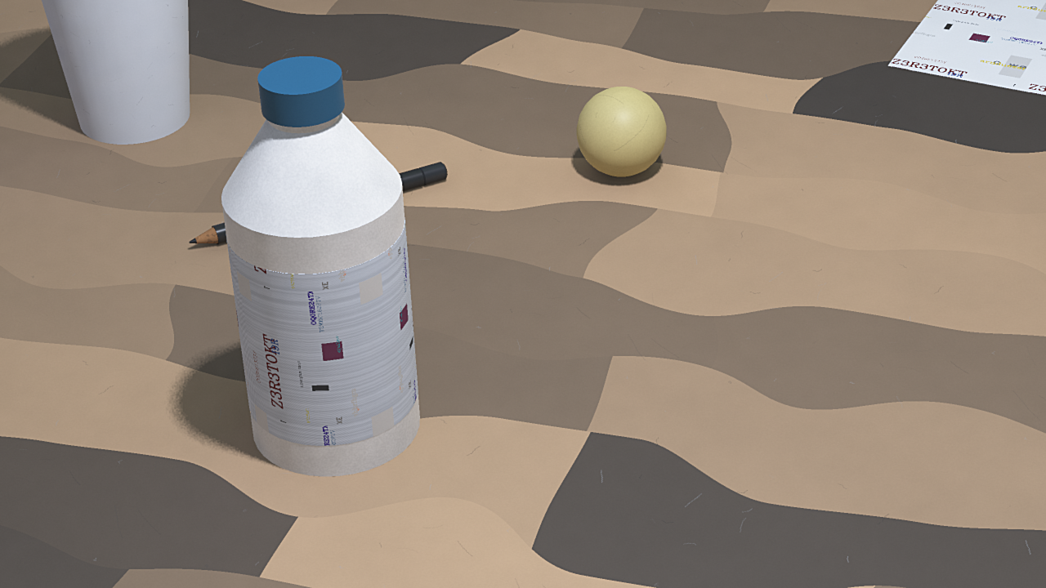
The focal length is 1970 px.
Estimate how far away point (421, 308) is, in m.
0.86
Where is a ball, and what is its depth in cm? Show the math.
Location: (621, 131)
Endpoints: (621, 86), (621, 176)
Size in pixels = 176 - 86 = 90 px
Real size ~ 4.2 cm
Depth = focal length * real size / size in pixels = 1970 * 4.2 / 90 = 91.9 cm
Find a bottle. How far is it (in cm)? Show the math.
Location: (321, 281)
Endpoints: (294, 57), (347, 474)
Size in pixels = sqrt((347 - 294)**2 + (474 - 57)**2) = 420 px
Real size ~ 16.3 cm
Depth = focal length * real size / size in pixels = 1970 * 16.3 / 420 = 76.5 cm
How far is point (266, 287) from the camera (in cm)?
71.9
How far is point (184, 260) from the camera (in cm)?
89.7
